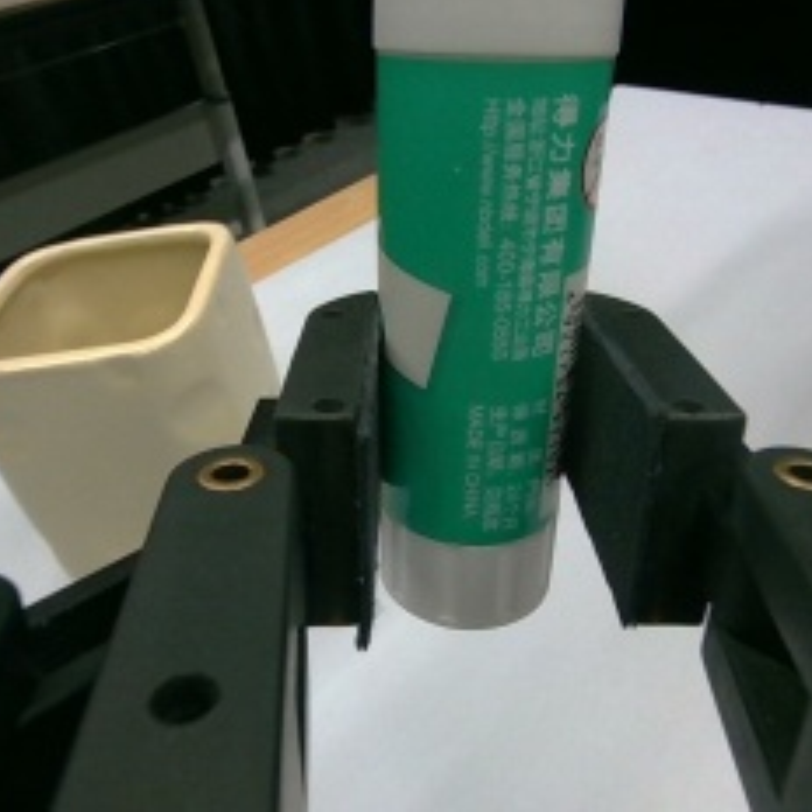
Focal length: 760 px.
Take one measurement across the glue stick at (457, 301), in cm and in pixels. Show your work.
Real span ≈ 2.4 cm
Edge pixels: (383, 301), (579, 301)
Span in pixels = 579 - 383 = 196 px
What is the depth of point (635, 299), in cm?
38.6
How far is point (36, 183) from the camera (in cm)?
159.1
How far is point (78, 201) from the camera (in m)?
1.670
